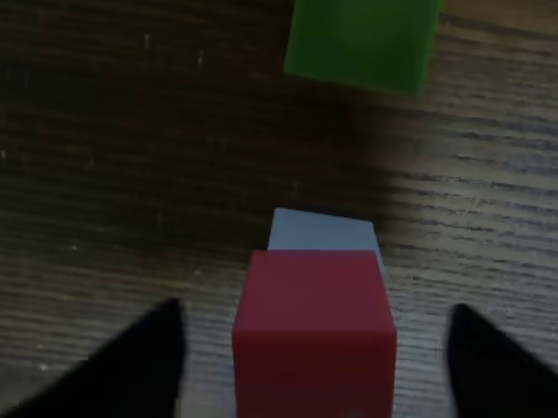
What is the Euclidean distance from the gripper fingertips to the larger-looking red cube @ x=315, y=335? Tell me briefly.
Measured at the fingertips, my distance to the larger-looking red cube @ x=315, y=335 is 2.3 cm.

